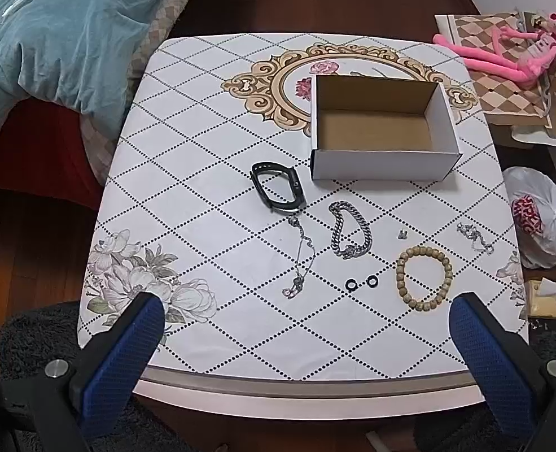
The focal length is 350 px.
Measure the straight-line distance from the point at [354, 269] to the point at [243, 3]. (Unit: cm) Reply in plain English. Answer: The direct distance between the point at [354, 269] and the point at [243, 3] works out to 134.8 cm.
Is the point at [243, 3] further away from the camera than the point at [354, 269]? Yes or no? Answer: yes
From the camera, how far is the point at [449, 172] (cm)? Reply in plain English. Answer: Along the camera's viewing axis, the point at [449, 172] is 40.5 cm out.
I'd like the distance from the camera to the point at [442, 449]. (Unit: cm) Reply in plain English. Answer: The estimated depth of the point at [442, 449] from the camera is 32.7 cm.
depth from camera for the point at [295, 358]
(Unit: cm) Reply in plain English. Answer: The distance from the camera to the point at [295, 358] is 36.1 cm.
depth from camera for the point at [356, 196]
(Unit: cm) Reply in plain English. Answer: The camera is separated from the point at [356, 196] by 42.7 cm.
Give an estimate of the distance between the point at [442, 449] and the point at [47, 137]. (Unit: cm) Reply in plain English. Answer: A string stretched from the point at [442, 449] to the point at [47, 137] would measure 79.1 cm.
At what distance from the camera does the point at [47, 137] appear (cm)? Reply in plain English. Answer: The estimated depth of the point at [47, 137] from the camera is 53.1 cm.
